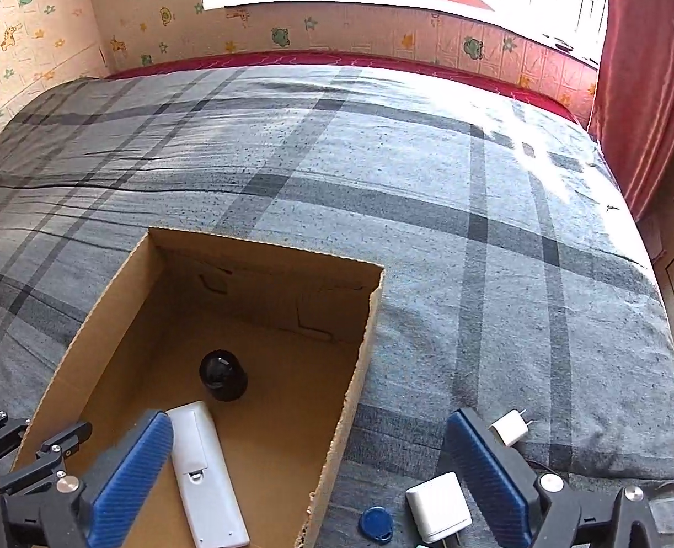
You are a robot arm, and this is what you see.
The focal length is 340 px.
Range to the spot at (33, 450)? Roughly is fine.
150mm
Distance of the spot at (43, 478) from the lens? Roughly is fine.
131mm
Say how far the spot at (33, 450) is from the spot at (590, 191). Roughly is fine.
858mm
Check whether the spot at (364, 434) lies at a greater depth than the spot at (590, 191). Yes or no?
No
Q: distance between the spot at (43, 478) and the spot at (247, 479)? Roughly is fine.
170mm
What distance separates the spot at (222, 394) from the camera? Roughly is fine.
278mm
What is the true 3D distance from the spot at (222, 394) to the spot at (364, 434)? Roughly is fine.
132mm
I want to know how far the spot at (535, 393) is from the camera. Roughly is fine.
285mm
